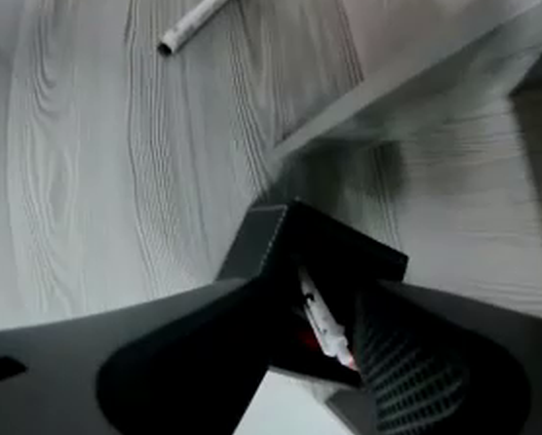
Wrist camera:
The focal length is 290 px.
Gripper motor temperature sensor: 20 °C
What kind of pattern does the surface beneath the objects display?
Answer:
A pale wood-grain pattern
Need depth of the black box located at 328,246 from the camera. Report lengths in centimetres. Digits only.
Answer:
16.2
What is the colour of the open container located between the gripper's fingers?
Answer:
The container is black.
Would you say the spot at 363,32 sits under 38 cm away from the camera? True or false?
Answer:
True
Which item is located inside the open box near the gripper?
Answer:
A white, pen-like object
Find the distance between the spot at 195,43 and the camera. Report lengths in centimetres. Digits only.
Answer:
25.4
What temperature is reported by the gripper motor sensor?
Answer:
20 °C
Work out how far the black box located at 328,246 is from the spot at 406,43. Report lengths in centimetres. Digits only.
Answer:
21.4
